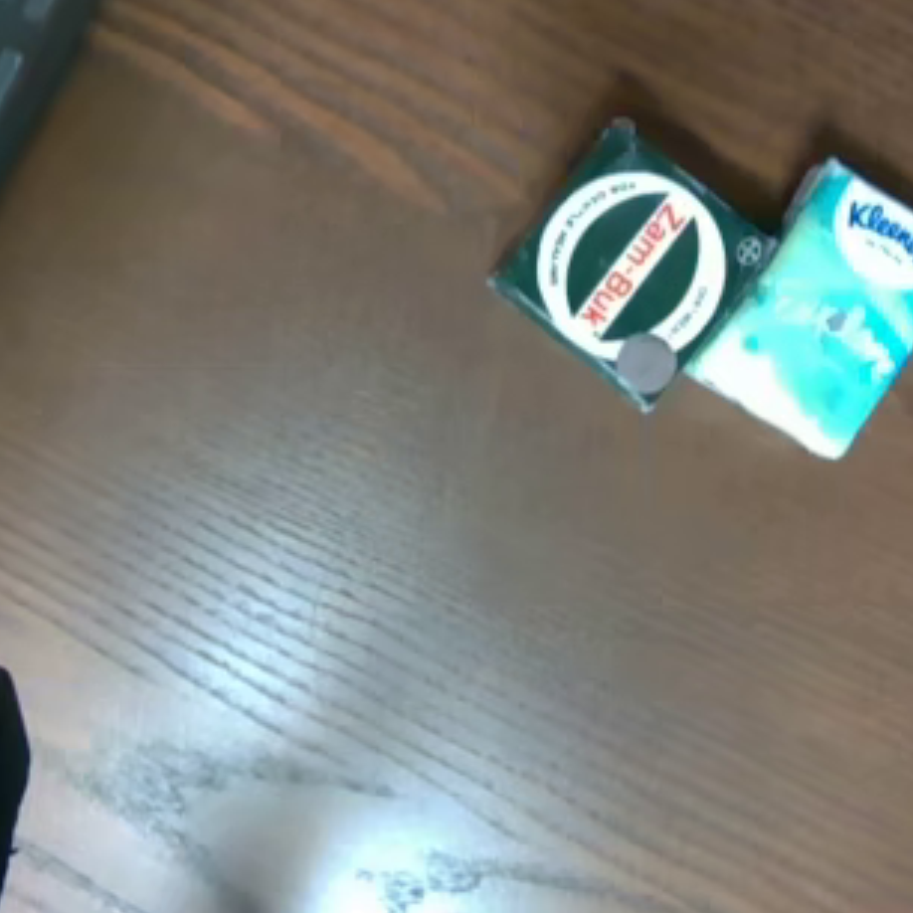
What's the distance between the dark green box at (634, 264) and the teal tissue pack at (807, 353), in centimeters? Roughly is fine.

6 centimetres

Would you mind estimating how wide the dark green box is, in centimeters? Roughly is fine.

6 centimetres

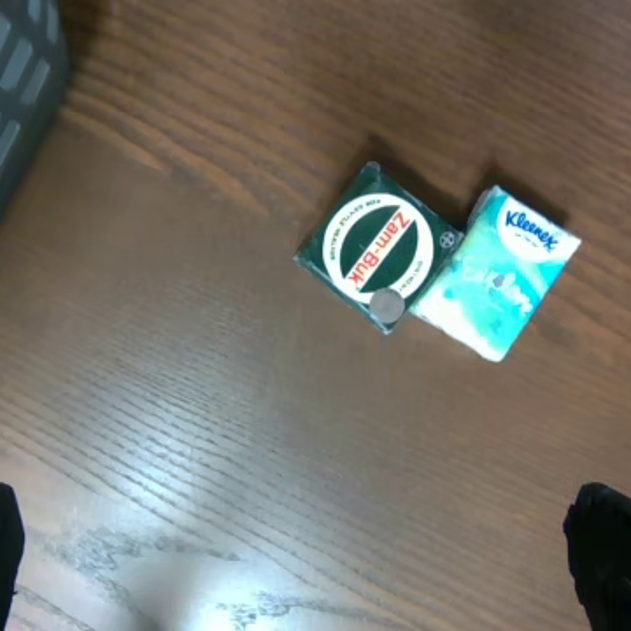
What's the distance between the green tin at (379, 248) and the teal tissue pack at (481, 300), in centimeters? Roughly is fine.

6 centimetres

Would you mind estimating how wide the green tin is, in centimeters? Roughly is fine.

6 centimetres

